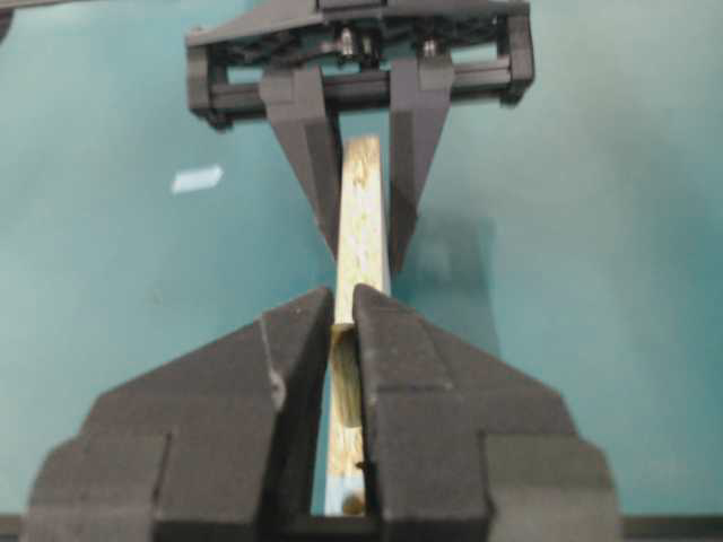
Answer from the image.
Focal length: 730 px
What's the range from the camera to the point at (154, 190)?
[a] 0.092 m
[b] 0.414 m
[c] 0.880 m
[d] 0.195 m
[b]
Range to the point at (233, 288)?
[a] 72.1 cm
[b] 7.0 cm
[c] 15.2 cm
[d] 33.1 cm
[d]
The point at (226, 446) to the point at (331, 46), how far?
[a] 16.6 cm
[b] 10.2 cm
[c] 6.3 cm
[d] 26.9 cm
[d]
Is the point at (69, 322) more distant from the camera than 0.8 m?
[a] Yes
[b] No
[b]
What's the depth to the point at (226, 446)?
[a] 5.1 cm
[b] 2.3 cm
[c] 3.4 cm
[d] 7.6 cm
[d]
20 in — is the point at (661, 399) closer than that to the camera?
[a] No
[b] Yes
[b]
